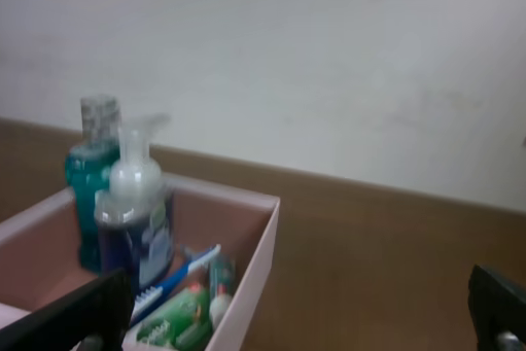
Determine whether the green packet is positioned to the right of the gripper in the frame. no
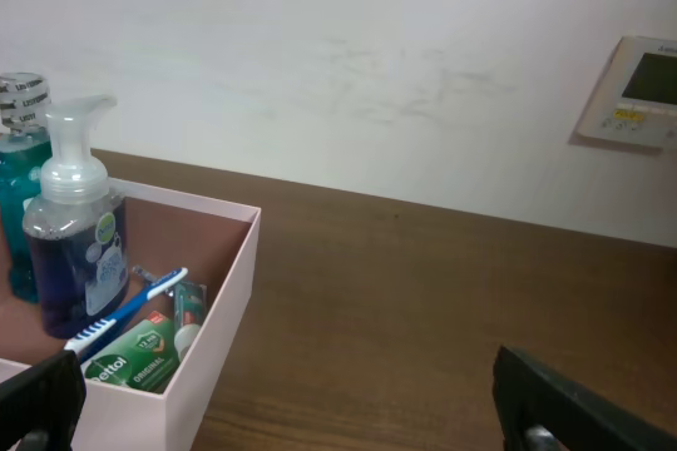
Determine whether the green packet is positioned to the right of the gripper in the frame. no
